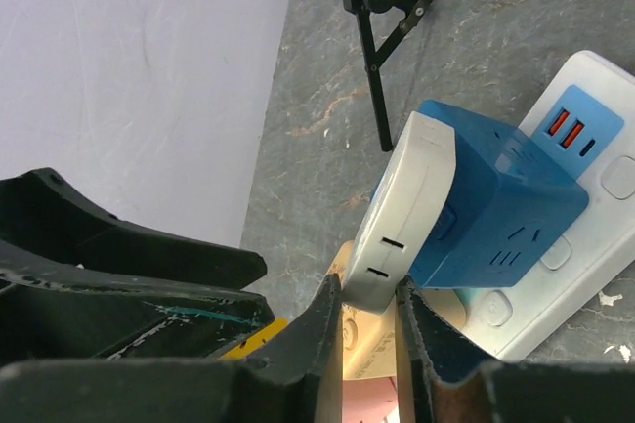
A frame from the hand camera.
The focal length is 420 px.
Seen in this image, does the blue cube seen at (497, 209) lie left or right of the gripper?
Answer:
right
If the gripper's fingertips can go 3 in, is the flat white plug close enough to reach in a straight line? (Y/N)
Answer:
Y
